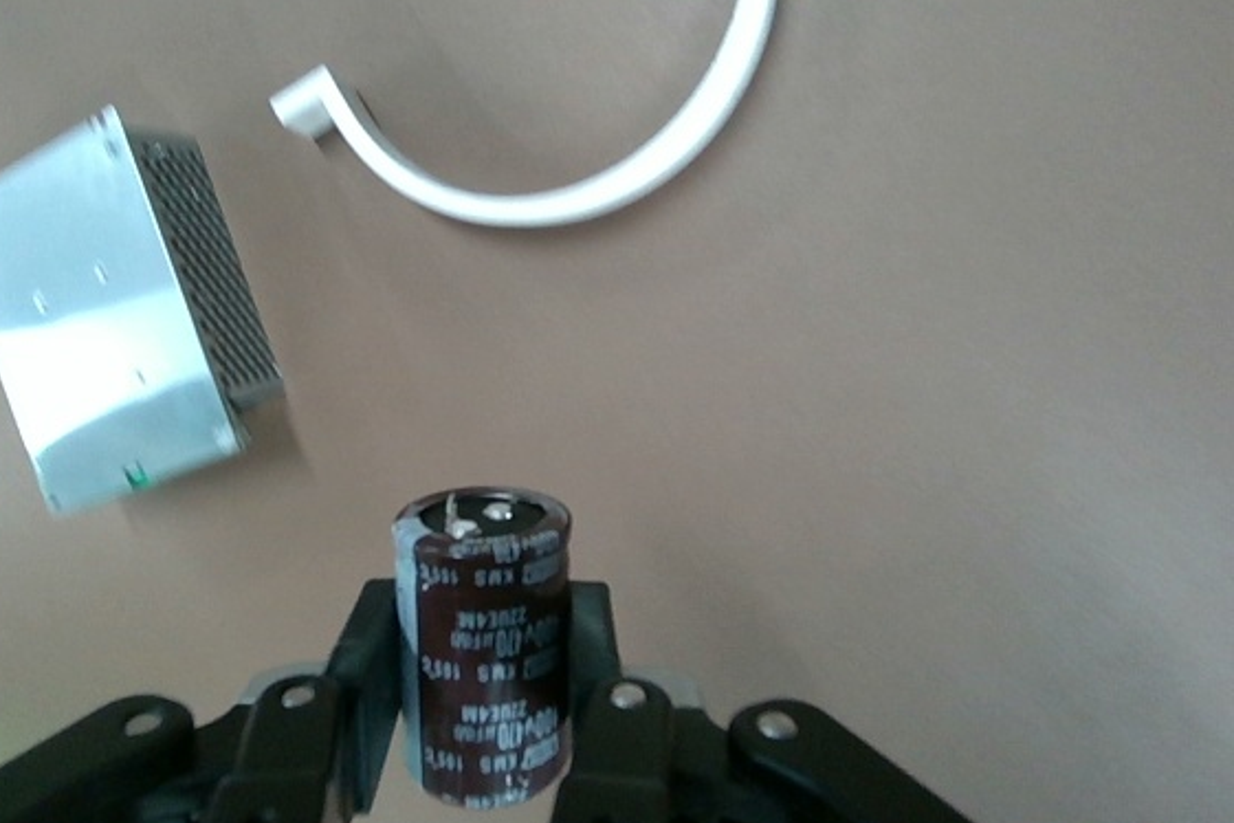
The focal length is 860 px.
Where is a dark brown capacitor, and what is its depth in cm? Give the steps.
Location: (480, 637)
Edges: (481, 487), (481, 808)
Size in pixels = 808 − 487 = 321 px
True size ≈ 5.2 cm
Depth = focal length × true size / size in pixels = 860 × 5.2 / 321 = 13.9 cm
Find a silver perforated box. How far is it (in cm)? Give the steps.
Location: (108, 311)
Edges: (55, 139), (176, 476)
Size in pixels = √((176 − 55)² + (476 − 139)²) = 358 px
True size ≈ 13.3 cm
Depth = focal length × true size / size in pixels = 860 × 13.3 / 358 = 31.9 cm
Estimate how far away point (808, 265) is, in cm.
27.4
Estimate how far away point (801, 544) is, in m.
0.28
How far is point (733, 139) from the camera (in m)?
0.28
